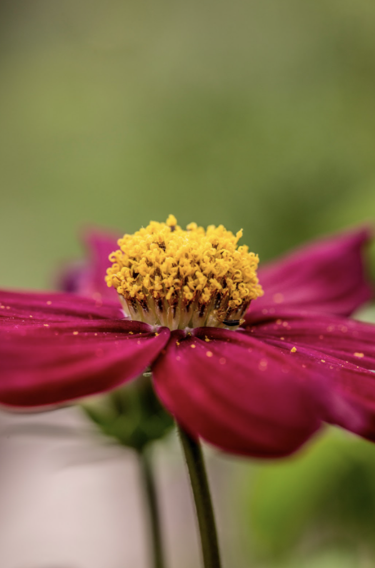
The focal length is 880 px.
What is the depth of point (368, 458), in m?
0.133
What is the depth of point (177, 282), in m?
0.091
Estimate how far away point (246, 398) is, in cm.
7.4
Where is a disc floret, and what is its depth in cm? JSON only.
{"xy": [184, 275], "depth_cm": 9.1}
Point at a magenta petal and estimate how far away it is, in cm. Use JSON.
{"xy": [237, 393], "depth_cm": 7.5}
